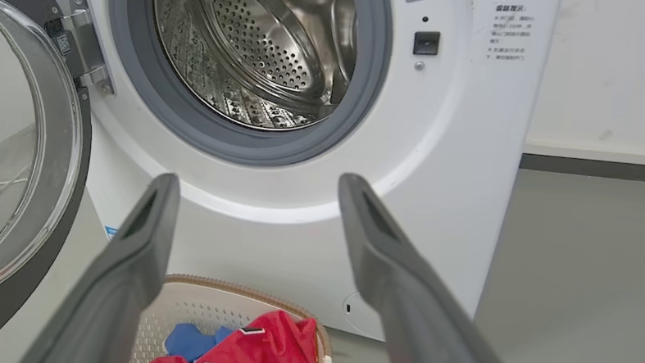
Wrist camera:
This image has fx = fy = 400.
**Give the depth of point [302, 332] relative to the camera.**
20.6 inches.

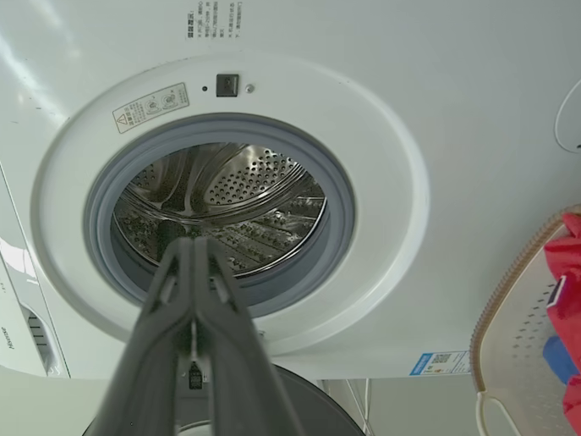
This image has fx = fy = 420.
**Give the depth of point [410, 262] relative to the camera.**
23.5 inches.

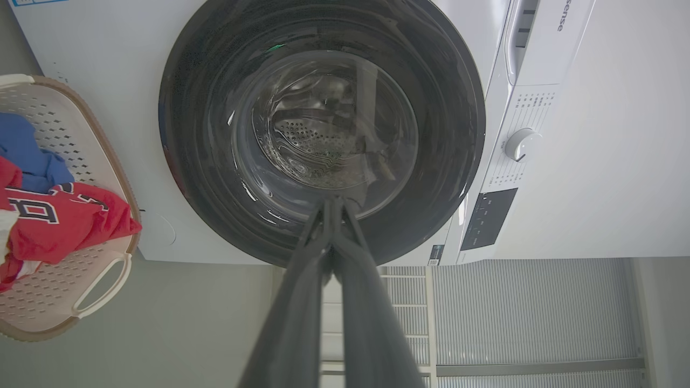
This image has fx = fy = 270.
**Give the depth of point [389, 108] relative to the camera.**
16.9 inches.

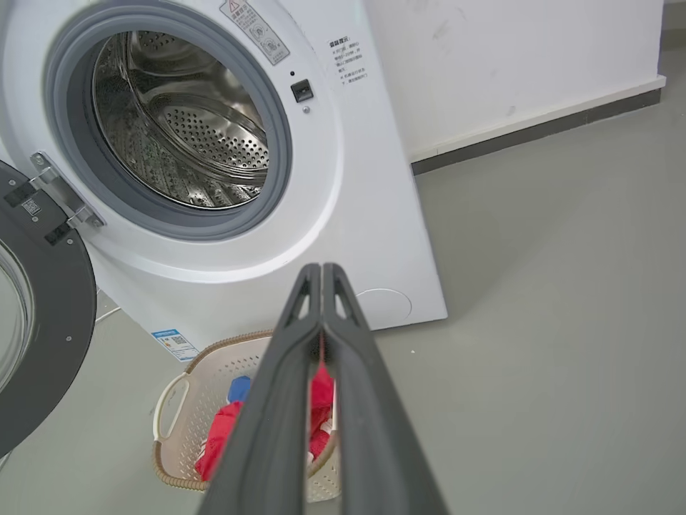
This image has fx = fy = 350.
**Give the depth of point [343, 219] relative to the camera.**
20.5 inches.

